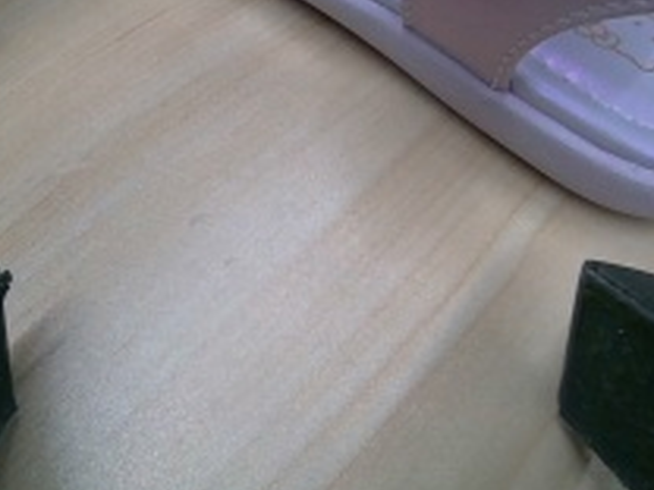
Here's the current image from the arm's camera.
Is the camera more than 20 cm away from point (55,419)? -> no
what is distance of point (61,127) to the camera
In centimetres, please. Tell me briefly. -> It's roughly 12.0 cm from the lens.
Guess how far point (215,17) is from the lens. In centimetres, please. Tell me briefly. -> Around 13.9 cm.
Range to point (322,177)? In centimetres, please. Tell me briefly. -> Maybe 12.3 cm.
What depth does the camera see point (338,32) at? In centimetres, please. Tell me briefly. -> Point (338,32) sits about 14.0 cm away.
